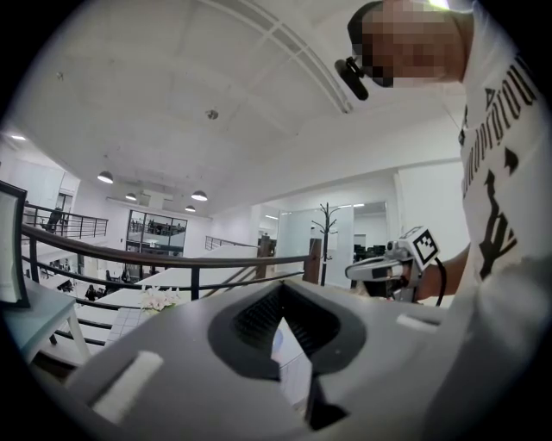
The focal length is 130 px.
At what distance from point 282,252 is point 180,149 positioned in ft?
15.609

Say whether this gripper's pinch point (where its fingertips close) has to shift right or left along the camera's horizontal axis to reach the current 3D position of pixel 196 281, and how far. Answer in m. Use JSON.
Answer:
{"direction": "left", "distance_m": 0.628}

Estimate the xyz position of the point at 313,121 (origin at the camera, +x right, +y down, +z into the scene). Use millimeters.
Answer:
(728, -1999, 2262)

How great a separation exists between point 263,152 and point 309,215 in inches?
98.13

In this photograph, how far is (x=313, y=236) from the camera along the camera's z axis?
162.37 inches

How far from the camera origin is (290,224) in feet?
16.199

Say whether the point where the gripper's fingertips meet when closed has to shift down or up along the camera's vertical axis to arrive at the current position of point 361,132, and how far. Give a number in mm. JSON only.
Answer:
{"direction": "up", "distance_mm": 1348}

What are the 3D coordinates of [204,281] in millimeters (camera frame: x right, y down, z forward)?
(-1344, 1156, 2054)

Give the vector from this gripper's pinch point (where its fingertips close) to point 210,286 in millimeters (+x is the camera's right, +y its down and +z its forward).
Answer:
(-557, 497, 794)

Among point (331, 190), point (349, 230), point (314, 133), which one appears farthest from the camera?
point (331, 190)

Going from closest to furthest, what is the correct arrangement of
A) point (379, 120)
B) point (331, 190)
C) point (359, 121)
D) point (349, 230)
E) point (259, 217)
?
1. point (379, 120)
2. point (359, 121)
3. point (349, 230)
4. point (331, 190)
5. point (259, 217)

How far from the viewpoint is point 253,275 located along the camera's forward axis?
2814 mm

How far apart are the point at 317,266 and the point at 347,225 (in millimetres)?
2047

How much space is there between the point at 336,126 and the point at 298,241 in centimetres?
358.8

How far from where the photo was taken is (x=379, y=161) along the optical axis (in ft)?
4.346

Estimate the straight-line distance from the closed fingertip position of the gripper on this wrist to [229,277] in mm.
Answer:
2737

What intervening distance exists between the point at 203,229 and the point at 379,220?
8.412 metres

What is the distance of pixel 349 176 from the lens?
5.350ft

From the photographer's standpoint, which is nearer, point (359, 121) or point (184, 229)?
point (359, 121)

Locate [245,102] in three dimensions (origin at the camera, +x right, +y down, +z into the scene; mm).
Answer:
(-612, -2178, 1894)

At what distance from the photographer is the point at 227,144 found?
10.004ft

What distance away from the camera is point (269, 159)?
3130 mm

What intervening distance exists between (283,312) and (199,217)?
737.1 centimetres

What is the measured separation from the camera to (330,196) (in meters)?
3.758

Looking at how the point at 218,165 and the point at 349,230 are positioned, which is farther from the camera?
the point at 218,165

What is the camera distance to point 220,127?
2.477 metres
